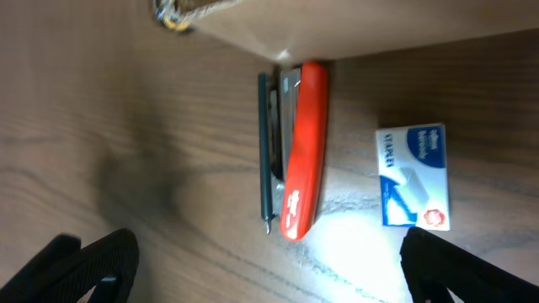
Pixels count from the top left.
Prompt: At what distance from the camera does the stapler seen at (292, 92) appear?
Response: 15.5 cm

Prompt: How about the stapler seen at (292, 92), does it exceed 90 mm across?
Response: no

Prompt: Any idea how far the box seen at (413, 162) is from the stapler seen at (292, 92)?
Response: 7.3 cm

